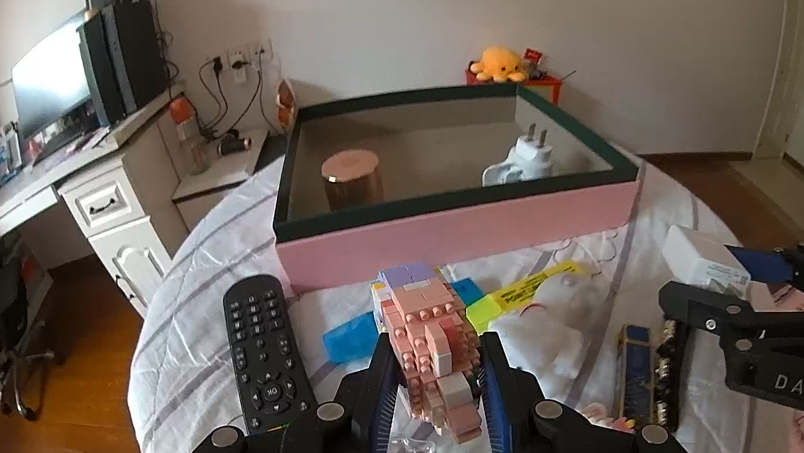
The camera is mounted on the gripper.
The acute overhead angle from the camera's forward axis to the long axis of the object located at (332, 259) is 83 deg.
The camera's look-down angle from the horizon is 38 deg.
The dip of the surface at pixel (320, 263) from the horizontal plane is 88 deg.
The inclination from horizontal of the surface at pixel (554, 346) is 25 deg.
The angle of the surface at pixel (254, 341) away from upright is 87 deg.
